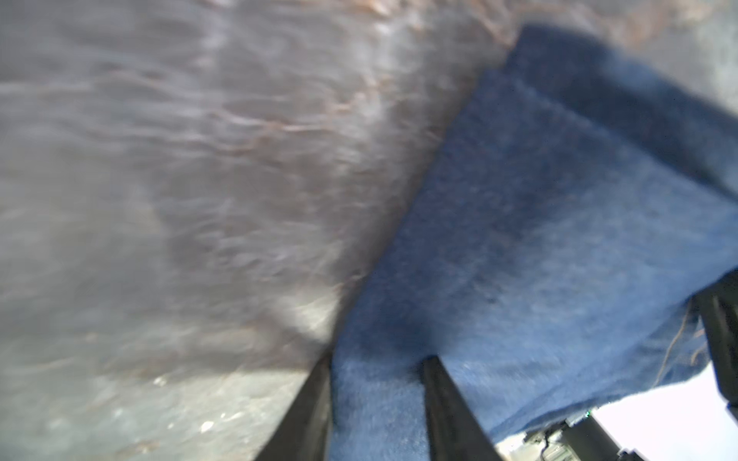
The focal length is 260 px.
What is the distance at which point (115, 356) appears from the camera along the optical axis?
0.214 feet

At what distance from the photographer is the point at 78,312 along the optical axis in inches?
2.20

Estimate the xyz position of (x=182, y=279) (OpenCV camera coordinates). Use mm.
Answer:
(-44, 11, 60)

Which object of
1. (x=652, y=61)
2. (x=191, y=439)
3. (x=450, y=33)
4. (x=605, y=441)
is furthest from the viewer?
(x=605, y=441)

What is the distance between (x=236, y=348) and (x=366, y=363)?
0.044 meters

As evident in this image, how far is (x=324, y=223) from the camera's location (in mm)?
65

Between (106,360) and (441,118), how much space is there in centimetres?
9.9

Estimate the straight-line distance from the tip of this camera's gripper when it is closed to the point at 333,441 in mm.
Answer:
42

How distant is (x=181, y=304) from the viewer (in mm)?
64

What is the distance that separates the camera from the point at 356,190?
63mm

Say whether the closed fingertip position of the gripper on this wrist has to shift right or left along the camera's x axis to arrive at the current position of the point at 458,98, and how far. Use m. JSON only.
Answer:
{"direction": "right", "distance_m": 0.020}

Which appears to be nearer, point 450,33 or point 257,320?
point 450,33

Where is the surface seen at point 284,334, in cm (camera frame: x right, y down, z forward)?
(-2.8, 3.2, 8.3)

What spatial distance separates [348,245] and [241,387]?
0.064 metres

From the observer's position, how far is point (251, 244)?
0.061 metres

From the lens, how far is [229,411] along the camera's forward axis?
95 mm

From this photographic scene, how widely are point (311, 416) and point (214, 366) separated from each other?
0.036 meters

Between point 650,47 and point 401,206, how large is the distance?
7.7cm

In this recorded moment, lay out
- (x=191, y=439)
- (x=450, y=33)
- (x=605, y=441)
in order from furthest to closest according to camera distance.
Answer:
1. (x=605, y=441)
2. (x=191, y=439)
3. (x=450, y=33)

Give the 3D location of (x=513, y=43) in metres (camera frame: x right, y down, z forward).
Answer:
(0.030, -0.037, 0.056)

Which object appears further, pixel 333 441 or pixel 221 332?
pixel 333 441

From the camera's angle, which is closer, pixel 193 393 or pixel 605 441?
pixel 193 393

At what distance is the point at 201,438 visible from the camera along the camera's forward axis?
98 mm

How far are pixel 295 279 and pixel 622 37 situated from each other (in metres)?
0.102

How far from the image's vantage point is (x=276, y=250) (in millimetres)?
65

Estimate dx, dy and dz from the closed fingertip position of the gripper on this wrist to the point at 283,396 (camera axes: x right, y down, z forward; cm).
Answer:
(-3.5, 1.2, 0.8)

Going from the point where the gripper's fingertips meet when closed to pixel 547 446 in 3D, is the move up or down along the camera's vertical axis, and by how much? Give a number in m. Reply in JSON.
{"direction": "down", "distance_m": 0.323}
